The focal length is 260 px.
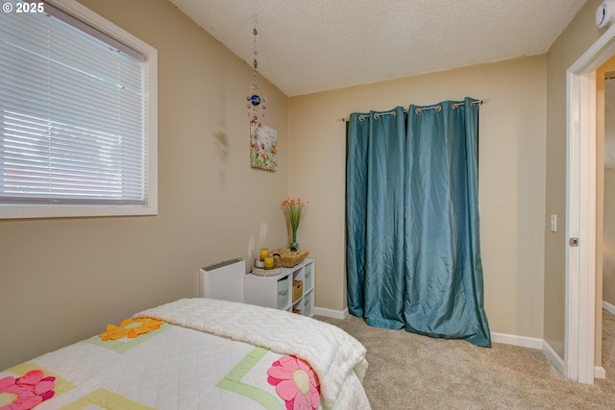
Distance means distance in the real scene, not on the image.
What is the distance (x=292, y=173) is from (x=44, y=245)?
2.19 meters

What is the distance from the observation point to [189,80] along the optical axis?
5.60ft

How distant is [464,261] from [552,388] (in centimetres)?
92

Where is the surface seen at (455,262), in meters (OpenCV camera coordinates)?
(1.30, 0.50, 2.25)

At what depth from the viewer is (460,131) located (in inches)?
89.5

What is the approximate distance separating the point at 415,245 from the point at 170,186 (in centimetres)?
206

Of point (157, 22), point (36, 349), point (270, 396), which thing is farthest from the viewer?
point (157, 22)

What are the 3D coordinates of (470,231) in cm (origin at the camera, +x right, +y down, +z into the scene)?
(139, 23, 220)

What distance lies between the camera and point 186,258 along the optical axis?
5.53 feet

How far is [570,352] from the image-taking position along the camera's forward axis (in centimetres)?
170

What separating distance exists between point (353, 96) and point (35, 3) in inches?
91.5

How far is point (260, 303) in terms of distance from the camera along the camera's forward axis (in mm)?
2090

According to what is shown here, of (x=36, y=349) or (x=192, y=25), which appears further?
(x=192, y=25)

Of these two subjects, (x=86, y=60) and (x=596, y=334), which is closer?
(x=86, y=60)

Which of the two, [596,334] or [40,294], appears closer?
[40,294]

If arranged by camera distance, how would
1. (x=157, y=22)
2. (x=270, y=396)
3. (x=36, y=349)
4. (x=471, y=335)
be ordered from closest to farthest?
(x=270, y=396)
(x=36, y=349)
(x=157, y=22)
(x=471, y=335)

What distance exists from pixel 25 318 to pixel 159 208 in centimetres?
70

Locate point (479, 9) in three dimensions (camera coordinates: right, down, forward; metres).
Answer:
(1.07, -1.22, 1.61)

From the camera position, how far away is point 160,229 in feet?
4.99

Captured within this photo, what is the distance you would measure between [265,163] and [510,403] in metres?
2.44

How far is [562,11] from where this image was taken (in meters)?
1.63

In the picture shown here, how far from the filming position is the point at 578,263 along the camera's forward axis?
1672 mm

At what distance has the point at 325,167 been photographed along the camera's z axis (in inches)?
111
